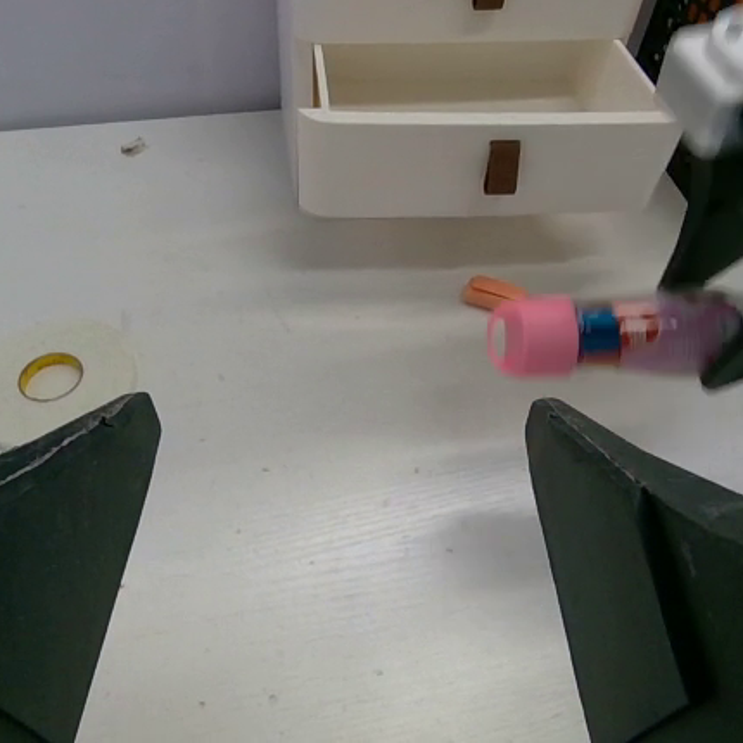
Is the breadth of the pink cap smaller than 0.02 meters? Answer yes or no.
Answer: no
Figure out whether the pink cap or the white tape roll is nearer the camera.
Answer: the pink cap
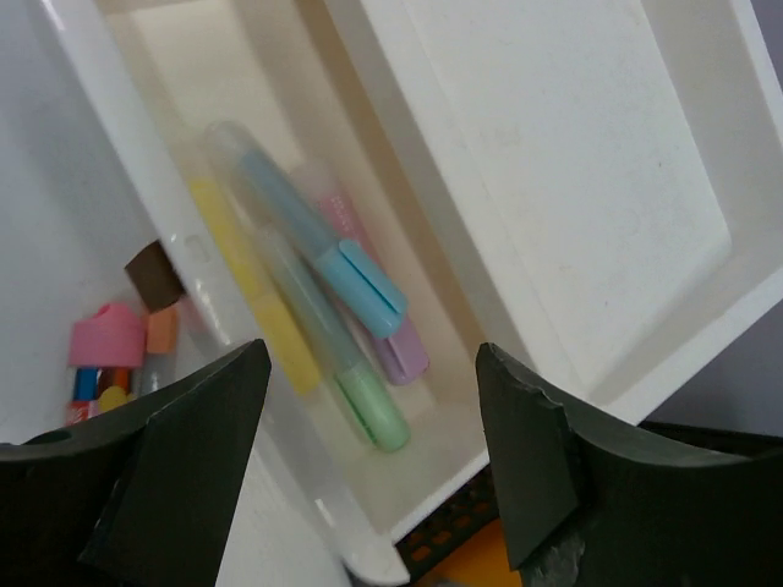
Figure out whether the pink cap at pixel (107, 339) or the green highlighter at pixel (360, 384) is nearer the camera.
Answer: the green highlighter
